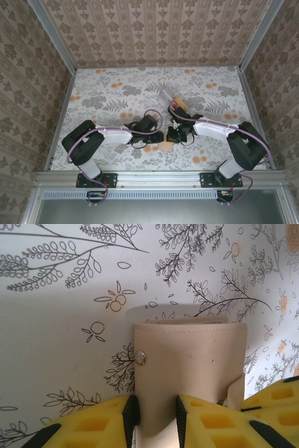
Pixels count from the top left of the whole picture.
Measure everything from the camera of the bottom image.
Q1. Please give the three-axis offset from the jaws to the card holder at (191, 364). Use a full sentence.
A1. The end effector reaches the card holder at (191, 364) with its fingertips after moving 1.9 centimeters to the right, 1.9 centimeters up and 0.7 centimeters forward.

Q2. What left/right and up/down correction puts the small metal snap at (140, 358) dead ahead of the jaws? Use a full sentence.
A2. The lateral and vertical move bringing the gripper in line with the small metal snap at (140, 358) is 0.7 centimeters to the left and 2.6 centimeters up.

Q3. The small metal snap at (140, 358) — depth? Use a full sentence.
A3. The small metal snap at (140, 358) appears at a camera distance of 8.4 centimeters.

